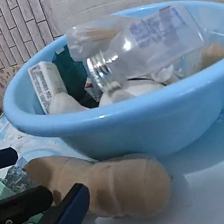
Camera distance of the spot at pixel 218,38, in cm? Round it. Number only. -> 19
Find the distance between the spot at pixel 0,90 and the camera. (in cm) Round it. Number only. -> 141
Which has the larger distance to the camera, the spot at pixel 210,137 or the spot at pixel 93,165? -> spot at pixel 210,137
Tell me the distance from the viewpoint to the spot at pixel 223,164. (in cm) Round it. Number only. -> 15
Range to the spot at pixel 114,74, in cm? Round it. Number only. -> 15
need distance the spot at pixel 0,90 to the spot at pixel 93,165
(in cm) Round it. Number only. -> 153
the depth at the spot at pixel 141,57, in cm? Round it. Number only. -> 14
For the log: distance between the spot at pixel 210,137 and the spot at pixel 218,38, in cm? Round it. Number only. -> 11
